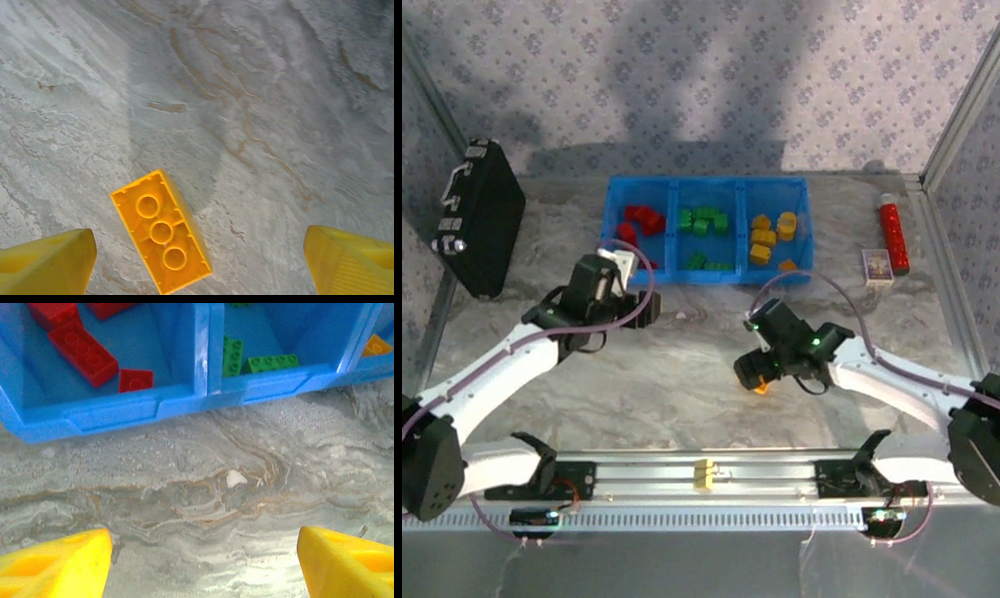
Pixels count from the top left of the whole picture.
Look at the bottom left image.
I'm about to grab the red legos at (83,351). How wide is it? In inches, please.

My estimate is 1.3 inches.

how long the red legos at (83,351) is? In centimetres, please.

It measures roughly 6.8 centimetres.

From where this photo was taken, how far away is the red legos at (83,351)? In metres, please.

0.235 metres or so.

